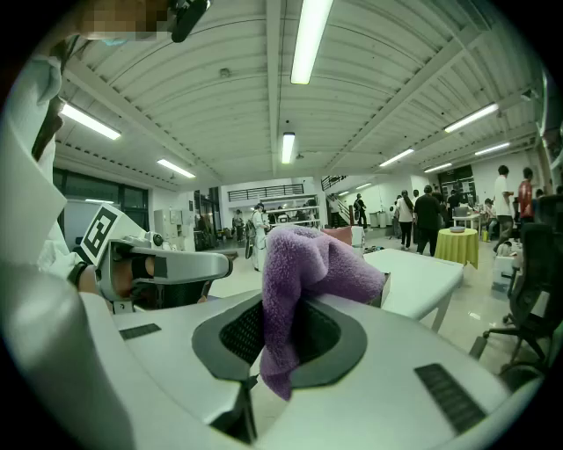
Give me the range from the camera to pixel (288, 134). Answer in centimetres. 201.9 cm.
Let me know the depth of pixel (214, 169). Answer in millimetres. 3644 mm.
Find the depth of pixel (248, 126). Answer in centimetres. 209.5 cm.
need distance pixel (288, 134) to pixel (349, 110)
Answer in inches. 47.9 in.
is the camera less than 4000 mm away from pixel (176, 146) Yes.
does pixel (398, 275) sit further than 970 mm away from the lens No.
